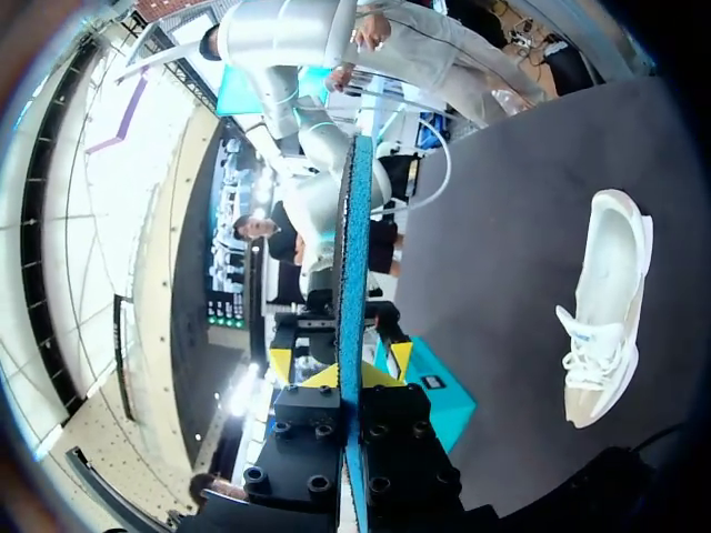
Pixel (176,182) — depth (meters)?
Approximately 4.040 meters.
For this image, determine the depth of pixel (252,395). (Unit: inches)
Estimated at 219.0 inches.
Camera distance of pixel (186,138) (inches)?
About 149.2 inches from the camera.
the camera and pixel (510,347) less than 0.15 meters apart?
no
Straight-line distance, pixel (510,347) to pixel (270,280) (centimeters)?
644.6 centimeters
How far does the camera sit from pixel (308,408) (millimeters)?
The depth is 70 millimeters.
